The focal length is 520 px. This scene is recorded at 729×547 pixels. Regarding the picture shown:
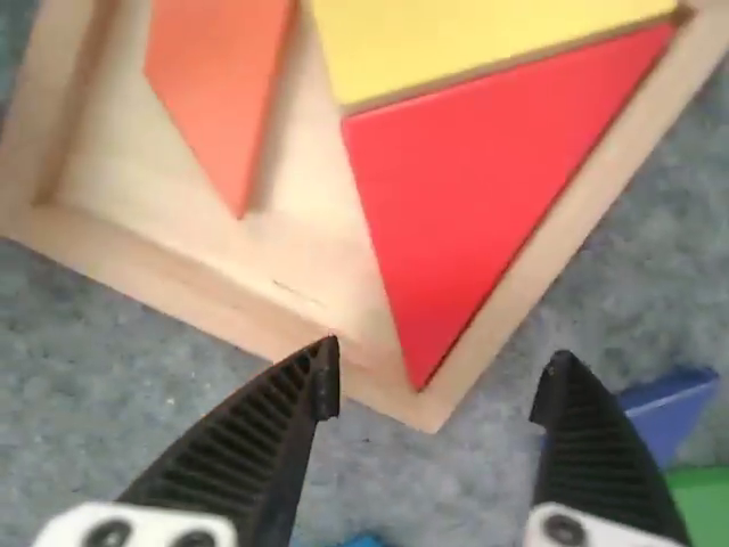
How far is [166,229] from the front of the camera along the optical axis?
12.5 cm

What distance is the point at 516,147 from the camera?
11.3 centimetres

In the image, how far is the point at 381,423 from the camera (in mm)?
146

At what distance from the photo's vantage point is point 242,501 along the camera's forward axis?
0.263 feet

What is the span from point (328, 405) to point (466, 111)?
70 millimetres

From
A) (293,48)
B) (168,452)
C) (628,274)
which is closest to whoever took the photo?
(168,452)

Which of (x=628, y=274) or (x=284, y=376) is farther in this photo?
(x=628, y=274)

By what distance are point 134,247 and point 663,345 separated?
0.450ft

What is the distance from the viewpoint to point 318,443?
149 mm

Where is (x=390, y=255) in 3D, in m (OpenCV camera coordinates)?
(0.007, -0.003, 0.121)

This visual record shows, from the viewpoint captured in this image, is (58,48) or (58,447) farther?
(58,447)

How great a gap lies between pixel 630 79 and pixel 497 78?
2.7 centimetres

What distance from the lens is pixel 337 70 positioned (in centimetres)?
10.9

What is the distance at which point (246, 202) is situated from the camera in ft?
0.390

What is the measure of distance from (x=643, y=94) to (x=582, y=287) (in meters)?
0.047

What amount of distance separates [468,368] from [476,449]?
3.1 centimetres

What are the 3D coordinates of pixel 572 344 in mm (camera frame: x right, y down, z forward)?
(56, 20, 137)

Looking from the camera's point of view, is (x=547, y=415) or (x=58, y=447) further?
(x=58, y=447)

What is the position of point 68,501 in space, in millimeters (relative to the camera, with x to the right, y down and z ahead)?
(-87, 70, 155)

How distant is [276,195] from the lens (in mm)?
123

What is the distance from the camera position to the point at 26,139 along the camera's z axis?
11.3cm

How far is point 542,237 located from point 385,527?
3.99 inches

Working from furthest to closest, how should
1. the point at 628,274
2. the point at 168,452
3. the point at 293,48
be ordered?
the point at 628,274, the point at 293,48, the point at 168,452
